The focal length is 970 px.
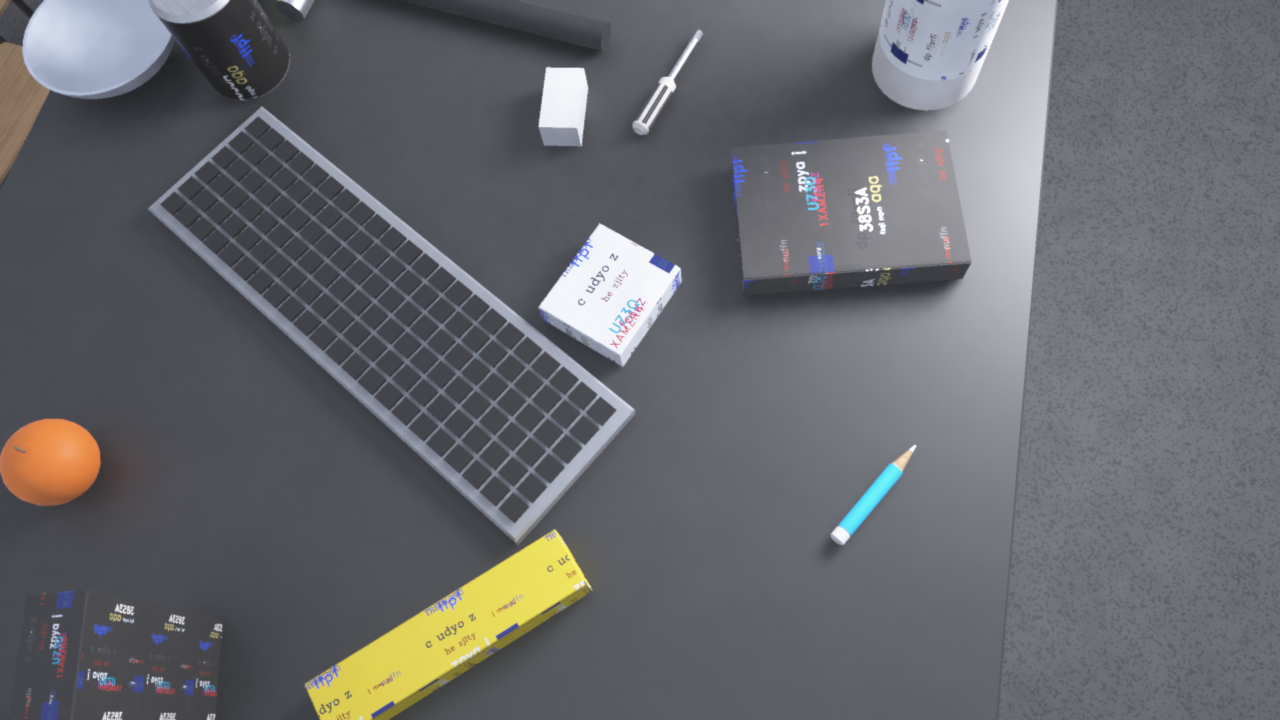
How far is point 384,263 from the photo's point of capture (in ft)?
2.547

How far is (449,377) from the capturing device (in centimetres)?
73.8

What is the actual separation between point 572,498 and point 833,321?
0.793 ft

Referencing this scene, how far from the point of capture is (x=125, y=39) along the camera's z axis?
2.931 feet

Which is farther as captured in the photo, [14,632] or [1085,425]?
[1085,425]

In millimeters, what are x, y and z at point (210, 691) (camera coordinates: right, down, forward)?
(-299, 231, 675)

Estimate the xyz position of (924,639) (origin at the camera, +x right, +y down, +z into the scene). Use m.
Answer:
(0.195, 0.191, 0.662)

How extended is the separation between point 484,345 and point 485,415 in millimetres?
58

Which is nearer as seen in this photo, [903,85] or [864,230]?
[864,230]

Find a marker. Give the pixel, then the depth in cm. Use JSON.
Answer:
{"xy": [870, 499], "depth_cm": 68.7}

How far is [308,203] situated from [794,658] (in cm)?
52.4

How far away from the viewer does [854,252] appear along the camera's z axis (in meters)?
0.737

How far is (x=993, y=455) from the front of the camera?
27.69 inches

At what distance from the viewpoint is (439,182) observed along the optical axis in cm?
81.9

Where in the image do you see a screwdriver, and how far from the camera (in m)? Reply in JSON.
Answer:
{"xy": [662, 92], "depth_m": 0.816}

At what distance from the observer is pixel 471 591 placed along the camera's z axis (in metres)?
0.660

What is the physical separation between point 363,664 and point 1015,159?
2.059ft

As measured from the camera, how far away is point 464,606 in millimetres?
657

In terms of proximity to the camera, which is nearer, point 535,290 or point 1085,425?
point 535,290
